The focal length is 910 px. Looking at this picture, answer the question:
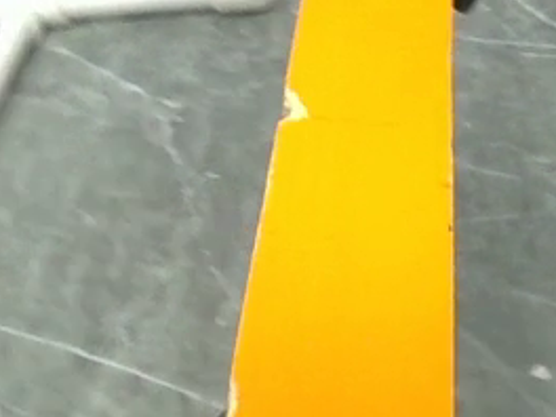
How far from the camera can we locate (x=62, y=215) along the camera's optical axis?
0.62 meters

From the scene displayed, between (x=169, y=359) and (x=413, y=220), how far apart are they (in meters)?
0.43

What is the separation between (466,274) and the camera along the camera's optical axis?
0.51 meters

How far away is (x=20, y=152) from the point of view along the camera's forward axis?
677 mm

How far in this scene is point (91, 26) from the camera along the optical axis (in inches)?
30.90

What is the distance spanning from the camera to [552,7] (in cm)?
69.4

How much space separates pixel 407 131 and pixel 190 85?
0.60m

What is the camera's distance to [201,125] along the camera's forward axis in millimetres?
661

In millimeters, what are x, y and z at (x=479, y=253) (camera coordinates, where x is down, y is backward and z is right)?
(27, -521, 118)

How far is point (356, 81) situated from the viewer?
118 millimetres

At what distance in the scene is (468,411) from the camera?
1.462ft

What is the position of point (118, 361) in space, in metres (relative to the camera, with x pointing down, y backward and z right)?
(0.086, -0.516, -0.087)

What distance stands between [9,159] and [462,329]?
0.36m

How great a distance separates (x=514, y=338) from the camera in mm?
474

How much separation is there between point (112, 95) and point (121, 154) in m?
0.07

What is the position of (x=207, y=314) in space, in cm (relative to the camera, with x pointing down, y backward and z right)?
(6.2, -52.8, -3.9)
